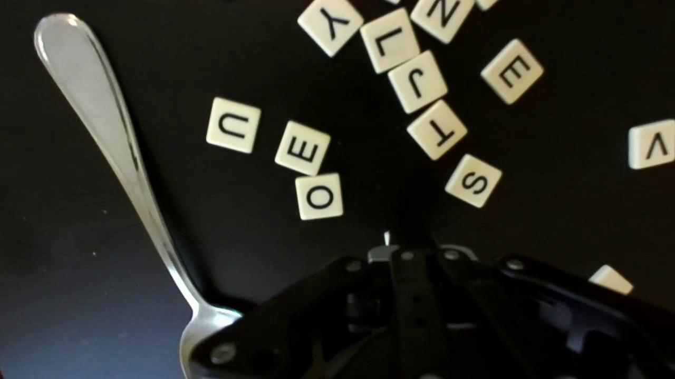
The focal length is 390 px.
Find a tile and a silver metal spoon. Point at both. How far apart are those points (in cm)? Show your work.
Tile: at (514, 70), depth ≈ 15.7 cm
Silver metal spoon: at (71, 53), depth ≈ 14.7 cm
Gap in the image plane ≈ 17.2 cm
Depth gap = 15.7 − 14.7 = 1.0 cm
Straight-line distance = √(gap in the image plane² + depth gap²) = √(17.2² + 1.0²) = 17.2 cm
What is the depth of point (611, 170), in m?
0.17
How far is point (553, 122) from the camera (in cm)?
16.5
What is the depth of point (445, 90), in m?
0.16
